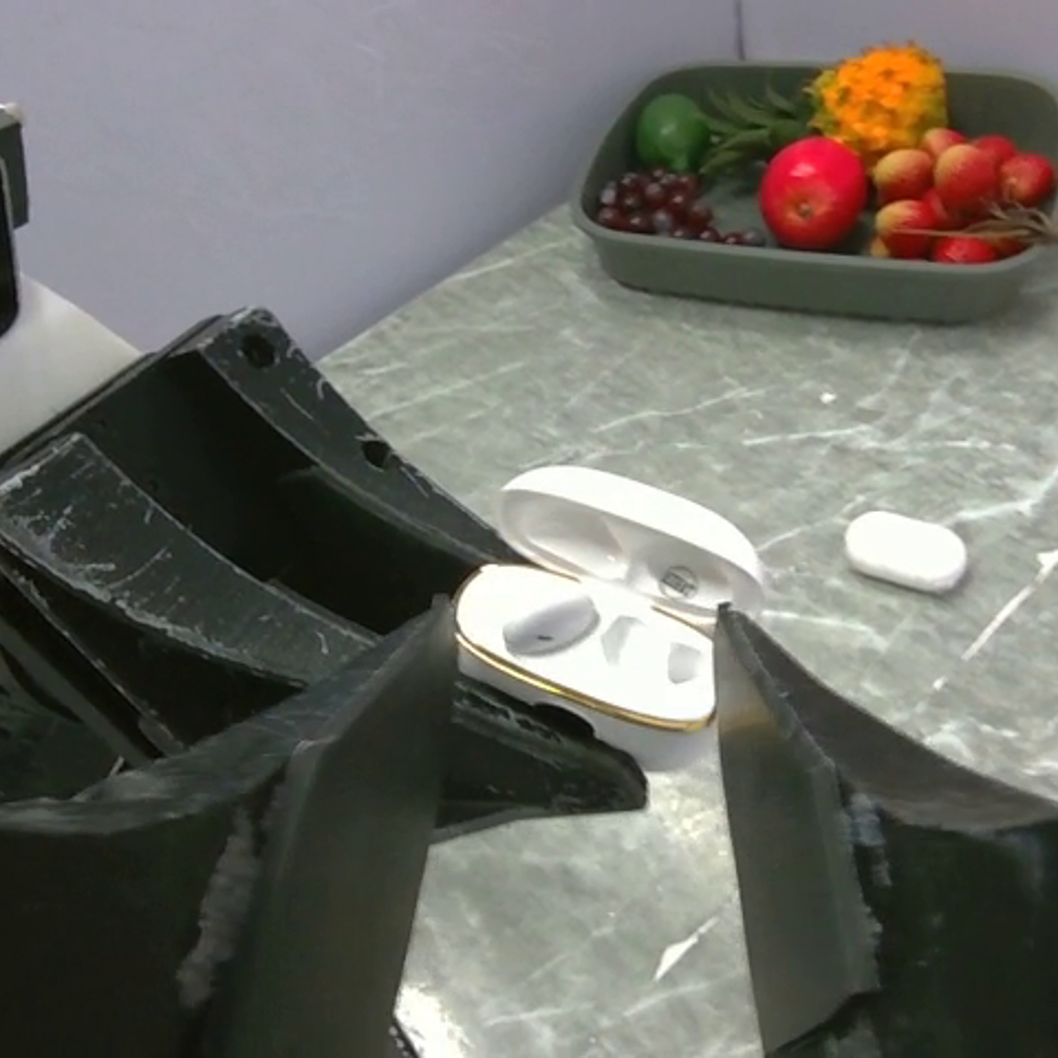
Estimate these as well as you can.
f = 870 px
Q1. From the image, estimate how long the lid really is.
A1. 5.1 centimetres

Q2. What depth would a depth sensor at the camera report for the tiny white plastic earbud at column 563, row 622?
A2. 15.7 centimetres

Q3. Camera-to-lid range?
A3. 16.3 centimetres

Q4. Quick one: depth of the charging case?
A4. 16.3 centimetres

